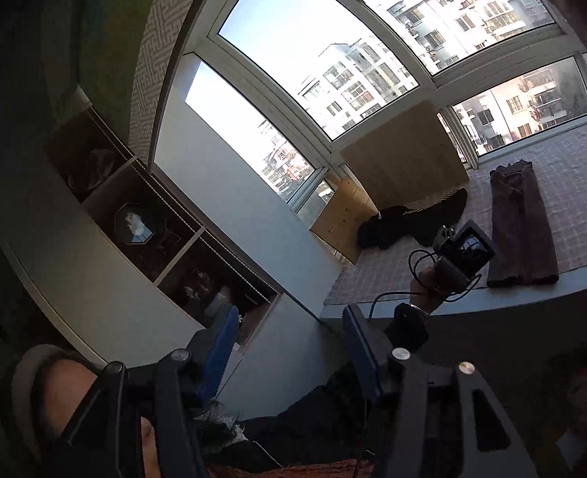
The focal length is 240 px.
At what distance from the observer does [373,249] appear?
111.7 centimetres

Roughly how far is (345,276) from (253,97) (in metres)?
1.076

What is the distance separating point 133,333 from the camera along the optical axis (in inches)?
23.62

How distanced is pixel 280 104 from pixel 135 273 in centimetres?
108.1

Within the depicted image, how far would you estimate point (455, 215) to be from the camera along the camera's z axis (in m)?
0.792

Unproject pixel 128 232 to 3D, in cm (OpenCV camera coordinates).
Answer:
(-62.1, -2.8, 73.8)

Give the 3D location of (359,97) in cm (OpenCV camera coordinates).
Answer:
(33.9, -72.0, 102.2)

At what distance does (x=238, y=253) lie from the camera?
0.902 meters

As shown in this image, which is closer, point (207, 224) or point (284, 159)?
point (207, 224)

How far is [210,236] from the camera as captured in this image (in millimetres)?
887

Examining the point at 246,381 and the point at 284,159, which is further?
the point at 284,159

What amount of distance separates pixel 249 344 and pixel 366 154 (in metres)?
1.008

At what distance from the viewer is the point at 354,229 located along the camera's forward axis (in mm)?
1230

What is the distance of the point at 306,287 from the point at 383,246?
0.401 metres

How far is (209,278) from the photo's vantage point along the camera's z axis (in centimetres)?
87.9

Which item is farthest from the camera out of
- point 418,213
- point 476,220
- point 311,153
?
point 311,153

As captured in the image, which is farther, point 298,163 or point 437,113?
point 298,163

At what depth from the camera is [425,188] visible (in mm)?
1046

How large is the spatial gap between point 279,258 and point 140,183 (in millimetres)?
650

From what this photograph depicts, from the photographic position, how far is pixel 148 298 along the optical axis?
2.195 ft

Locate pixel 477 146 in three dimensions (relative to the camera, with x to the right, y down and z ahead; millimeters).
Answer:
(922, -470, 856)

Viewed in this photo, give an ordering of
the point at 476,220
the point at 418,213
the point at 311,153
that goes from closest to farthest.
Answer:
the point at 476,220, the point at 418,213, the point at 311,153

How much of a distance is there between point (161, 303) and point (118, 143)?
648 mm
